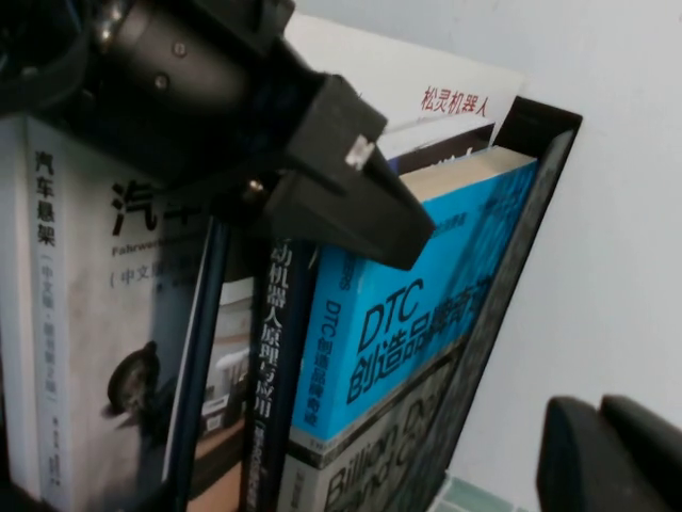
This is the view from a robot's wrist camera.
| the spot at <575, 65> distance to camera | 40.8 centimetres. |
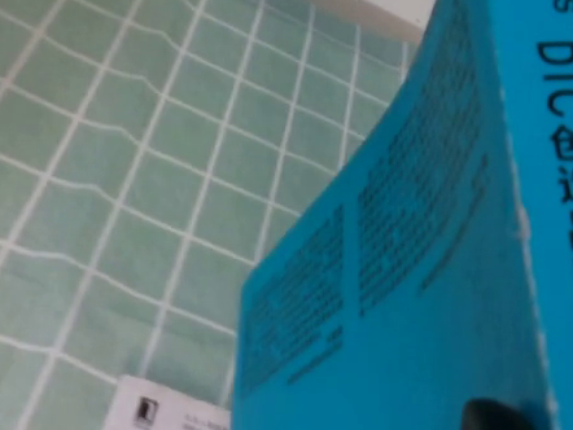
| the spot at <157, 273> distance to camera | 38.1 centimetres. |
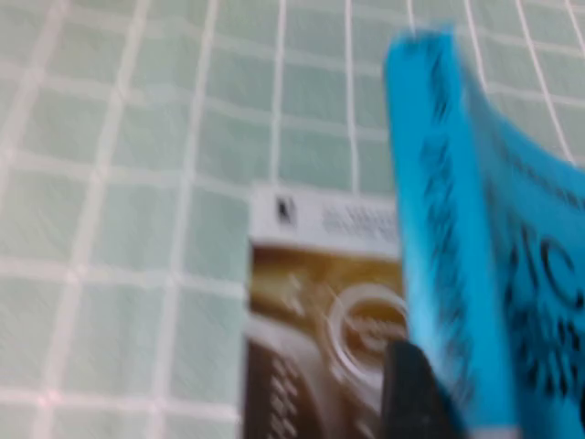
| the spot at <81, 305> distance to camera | 22.0 centimetres. |
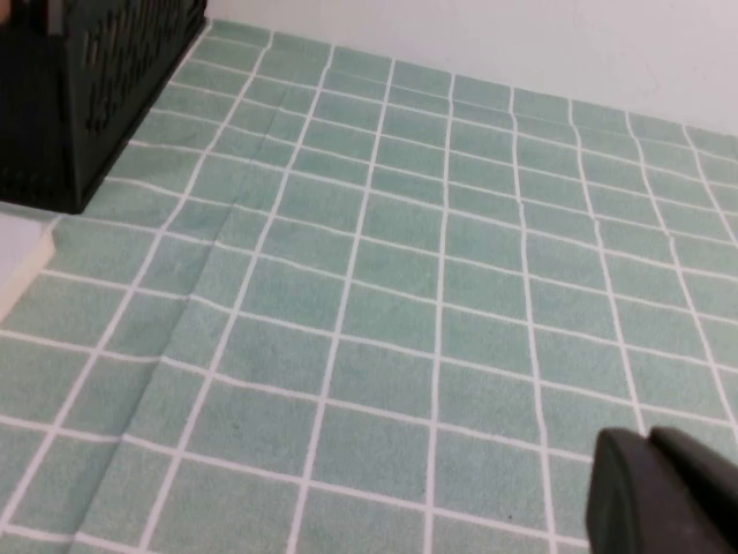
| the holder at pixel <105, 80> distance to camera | 33.1 centimetres. |
